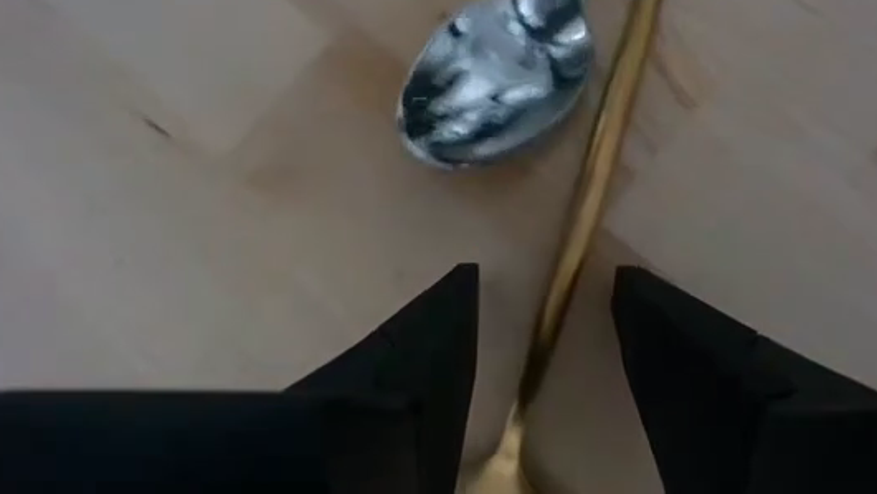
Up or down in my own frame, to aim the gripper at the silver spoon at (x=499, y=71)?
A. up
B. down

A. up

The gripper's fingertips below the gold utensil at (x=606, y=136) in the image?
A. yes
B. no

A. yes

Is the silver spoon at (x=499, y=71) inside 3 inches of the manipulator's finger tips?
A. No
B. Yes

B. Yes

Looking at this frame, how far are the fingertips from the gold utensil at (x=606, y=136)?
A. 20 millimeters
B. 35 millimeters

B. 35 millimeters

